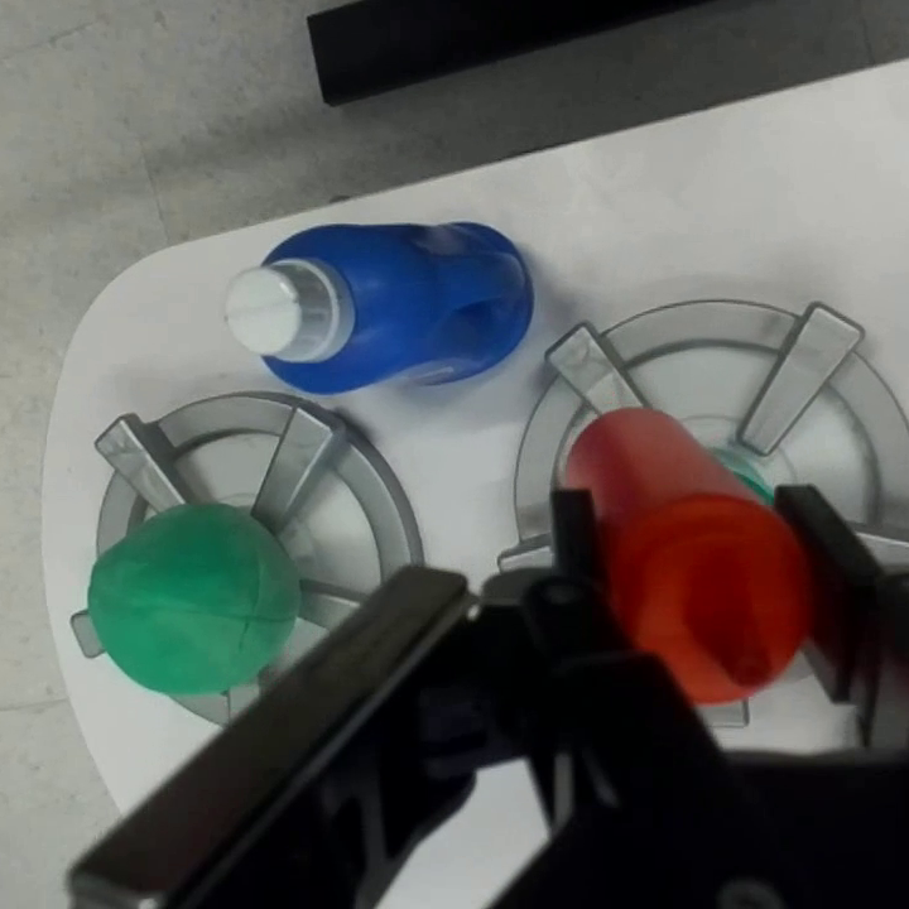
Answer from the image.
> Check whether the width of the bottle seen at (x=376, y=301) is under 3.3 inches.
yes
